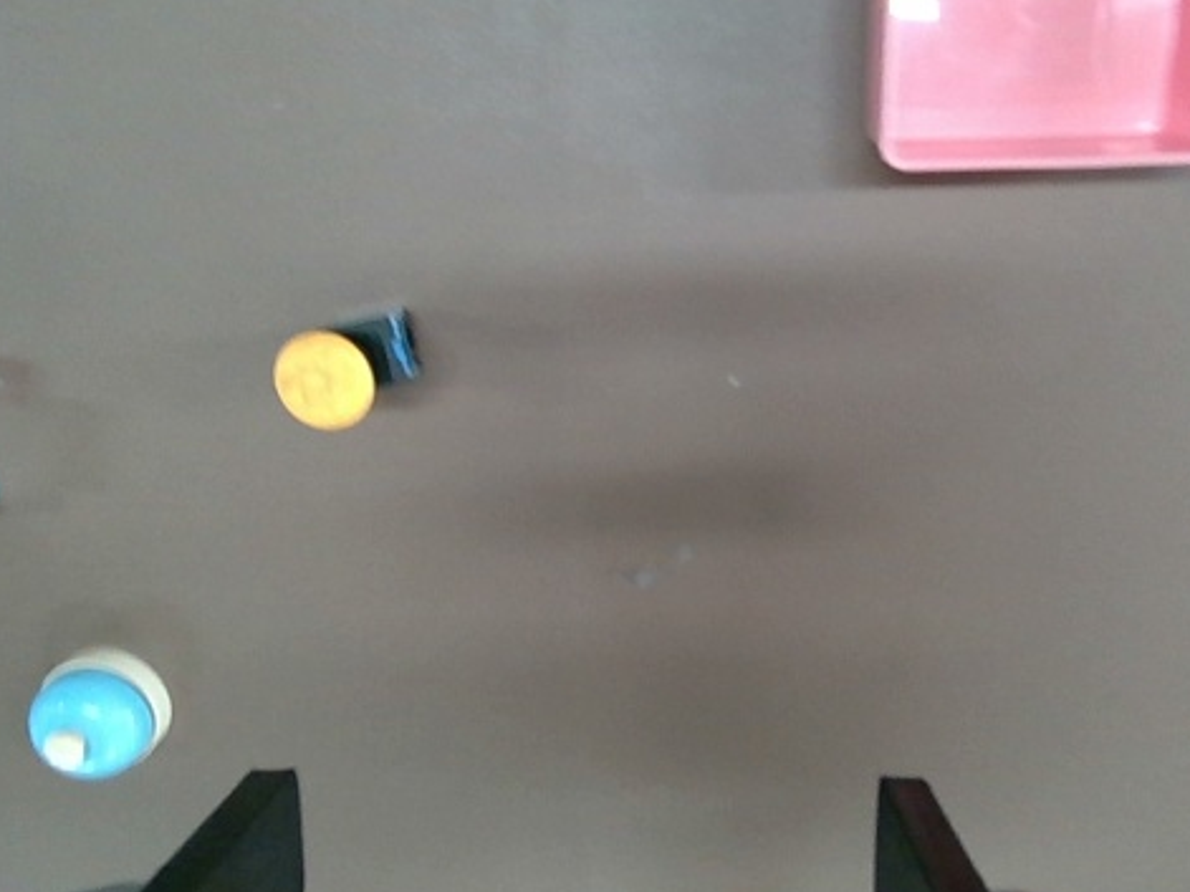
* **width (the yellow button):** 39 mm
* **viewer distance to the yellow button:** 386 mm
